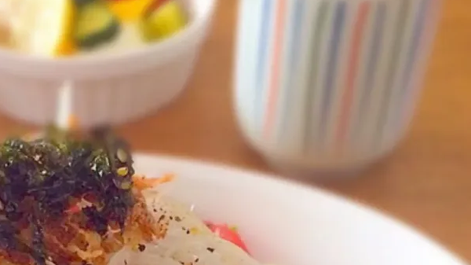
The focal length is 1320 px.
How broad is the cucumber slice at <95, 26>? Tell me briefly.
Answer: It's about 1.7 cm across.
